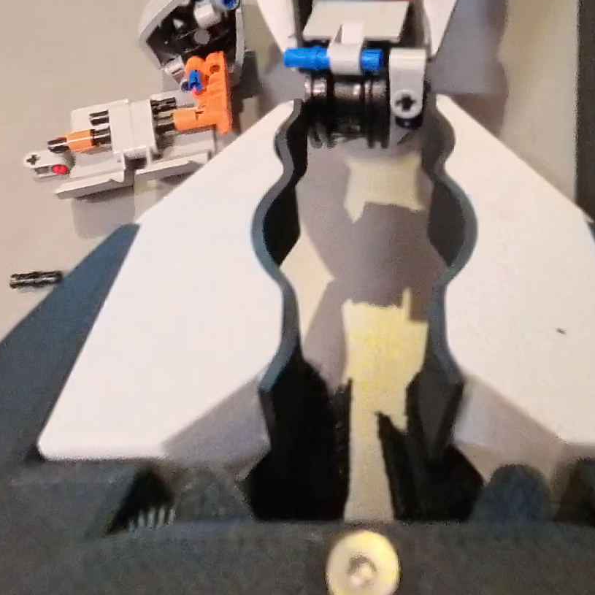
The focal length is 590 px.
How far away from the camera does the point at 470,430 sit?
0.243 feet

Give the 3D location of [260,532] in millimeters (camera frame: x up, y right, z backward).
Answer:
(-19, -3, -59)

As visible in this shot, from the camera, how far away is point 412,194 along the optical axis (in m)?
0.211

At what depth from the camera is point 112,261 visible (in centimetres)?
9.1

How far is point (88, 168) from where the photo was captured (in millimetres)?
233

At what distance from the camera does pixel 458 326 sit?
77 mm

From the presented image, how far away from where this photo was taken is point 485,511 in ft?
0.201

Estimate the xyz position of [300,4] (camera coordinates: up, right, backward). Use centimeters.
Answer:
(7.3, 0.1, -13.3)

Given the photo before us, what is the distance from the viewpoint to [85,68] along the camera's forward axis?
0.254 metres

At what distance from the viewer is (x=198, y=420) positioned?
72mm

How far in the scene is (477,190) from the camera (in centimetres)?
9.6

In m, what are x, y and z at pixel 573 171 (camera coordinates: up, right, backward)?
(0.047, 0.103, -0.203)
